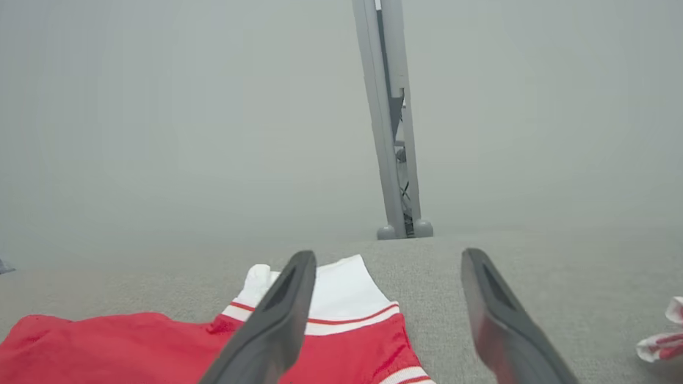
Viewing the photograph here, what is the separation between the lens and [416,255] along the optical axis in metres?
0.385

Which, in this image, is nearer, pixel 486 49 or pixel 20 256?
pixel 486 49

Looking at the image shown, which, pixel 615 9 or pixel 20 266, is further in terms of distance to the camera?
pixel 20 266

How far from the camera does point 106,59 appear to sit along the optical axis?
2.365ft

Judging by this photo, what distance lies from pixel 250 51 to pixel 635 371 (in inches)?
26.93

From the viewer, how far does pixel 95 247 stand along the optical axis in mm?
879

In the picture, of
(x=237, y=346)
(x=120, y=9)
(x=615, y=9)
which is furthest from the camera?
(x=120, y=9)

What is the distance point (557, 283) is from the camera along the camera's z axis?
0.298 m

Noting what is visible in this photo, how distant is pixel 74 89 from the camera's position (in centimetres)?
75.2

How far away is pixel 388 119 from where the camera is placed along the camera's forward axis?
668 millimetres

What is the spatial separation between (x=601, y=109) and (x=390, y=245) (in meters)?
0.467

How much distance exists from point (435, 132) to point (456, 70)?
0.357ft

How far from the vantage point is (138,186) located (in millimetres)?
803

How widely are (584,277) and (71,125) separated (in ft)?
2.997

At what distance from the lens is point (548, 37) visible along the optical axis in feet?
1.851

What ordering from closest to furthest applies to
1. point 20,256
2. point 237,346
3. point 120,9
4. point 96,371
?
point 237,346 < point 96,371 < point 120,9 < point 20,256

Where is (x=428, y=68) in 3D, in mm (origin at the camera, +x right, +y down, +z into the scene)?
(148, -209, 620)

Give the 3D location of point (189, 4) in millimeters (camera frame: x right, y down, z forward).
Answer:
(-250, -313, 662)

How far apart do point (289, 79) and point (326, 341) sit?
1.682 feet

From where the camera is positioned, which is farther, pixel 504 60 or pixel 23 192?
pixel 23 192

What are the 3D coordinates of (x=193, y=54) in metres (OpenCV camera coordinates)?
(-0.256, -0.239, 0.690)

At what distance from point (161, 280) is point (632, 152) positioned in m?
0.769

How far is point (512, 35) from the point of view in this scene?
1.887 ft
